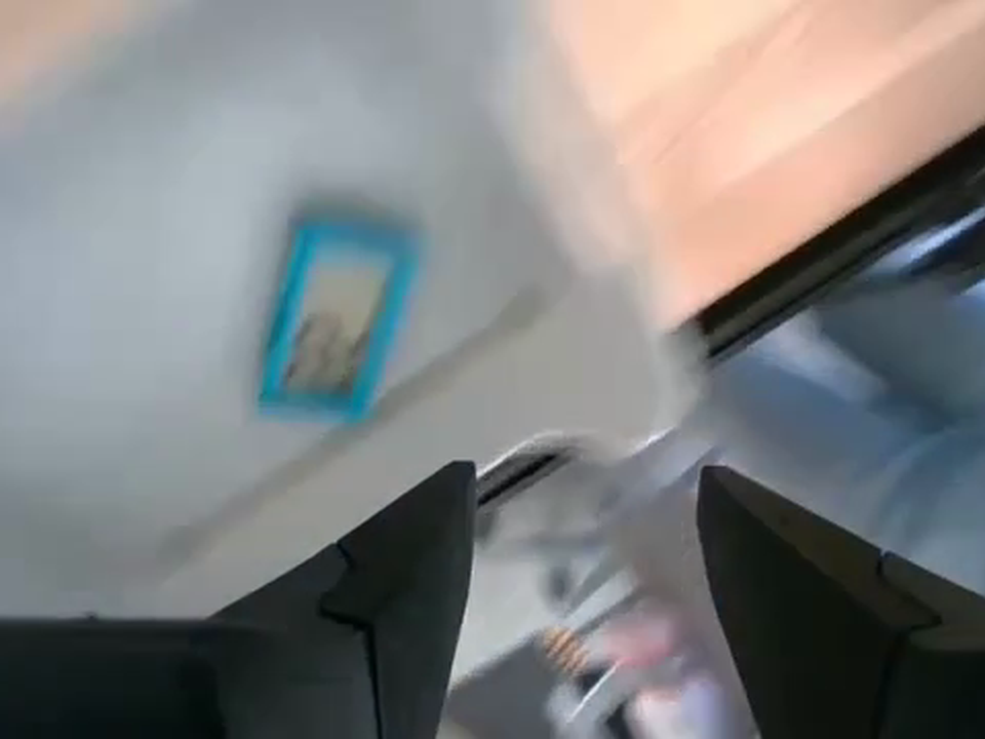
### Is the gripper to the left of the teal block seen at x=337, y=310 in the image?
No.

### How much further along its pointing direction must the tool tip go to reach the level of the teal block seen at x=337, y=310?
10.4 cm.

